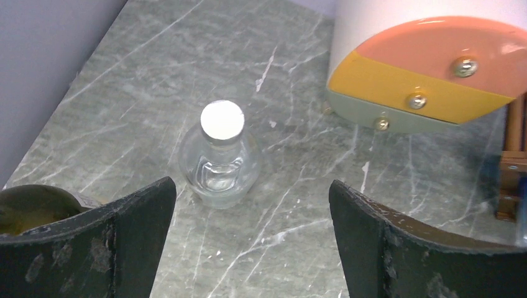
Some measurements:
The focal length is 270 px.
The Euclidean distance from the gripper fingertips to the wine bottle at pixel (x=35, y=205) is 16.0cm.
